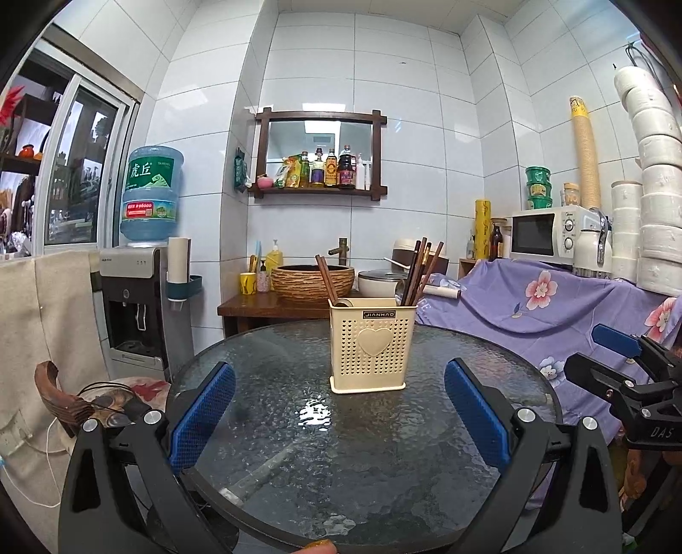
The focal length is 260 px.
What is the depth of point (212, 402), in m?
0.089
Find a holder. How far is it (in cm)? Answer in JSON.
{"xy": [371, 344], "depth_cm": 41.7}
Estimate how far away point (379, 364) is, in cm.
42.7
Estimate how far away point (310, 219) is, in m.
1.432
